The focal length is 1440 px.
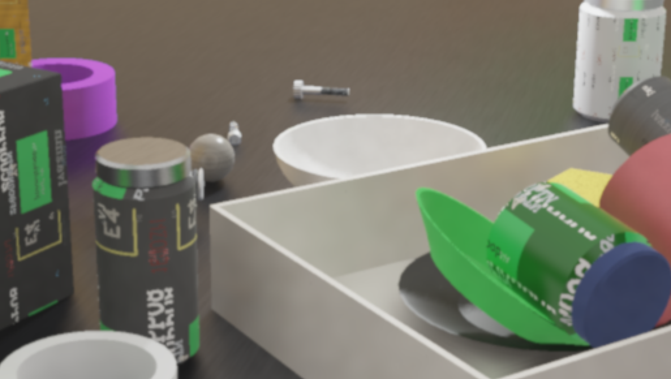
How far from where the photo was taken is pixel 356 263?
40.47 inches

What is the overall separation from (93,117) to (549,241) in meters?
0.62

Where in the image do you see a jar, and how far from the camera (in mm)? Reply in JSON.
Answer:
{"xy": [579, 265], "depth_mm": 806}

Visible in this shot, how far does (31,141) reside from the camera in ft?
3.06

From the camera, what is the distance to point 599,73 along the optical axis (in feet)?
4.50

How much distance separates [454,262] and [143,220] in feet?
0.61

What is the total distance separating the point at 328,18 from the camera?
1.79 m

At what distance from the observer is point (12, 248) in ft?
3.07

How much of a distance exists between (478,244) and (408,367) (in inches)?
7.82

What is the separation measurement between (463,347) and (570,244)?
0.13 meters

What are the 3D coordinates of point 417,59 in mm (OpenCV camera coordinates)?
(92, -146, 1609)

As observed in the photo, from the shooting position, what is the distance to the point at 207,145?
1.20m

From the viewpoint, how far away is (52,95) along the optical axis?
37.01 inches

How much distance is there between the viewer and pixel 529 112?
4.653 feet

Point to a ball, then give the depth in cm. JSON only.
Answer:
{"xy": [211, 156], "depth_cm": 119.5}

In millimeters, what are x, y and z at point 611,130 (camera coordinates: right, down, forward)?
(203, -43, 1052)
